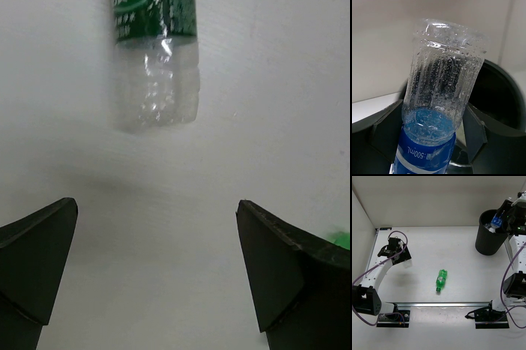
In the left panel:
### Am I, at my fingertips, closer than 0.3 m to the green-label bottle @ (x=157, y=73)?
Yes

